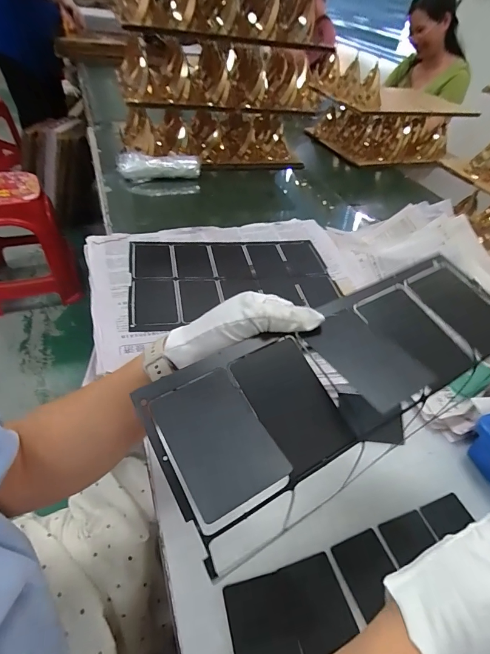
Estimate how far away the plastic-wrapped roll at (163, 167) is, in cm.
88.8
